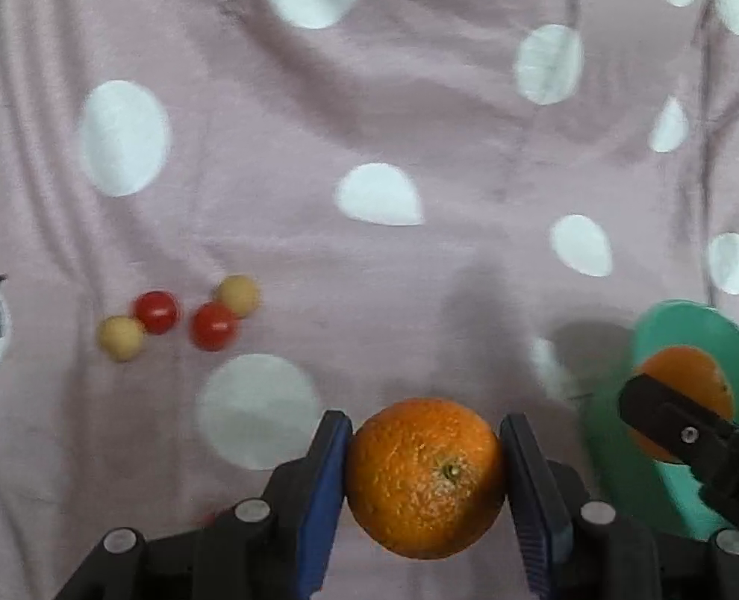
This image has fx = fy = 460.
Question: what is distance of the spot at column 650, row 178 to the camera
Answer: Roughly 41.4 centimeters.

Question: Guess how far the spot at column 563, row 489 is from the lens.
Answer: Roughly 8.1 centimeters.

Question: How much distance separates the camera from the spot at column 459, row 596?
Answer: Roughly 19.1 centimeters.

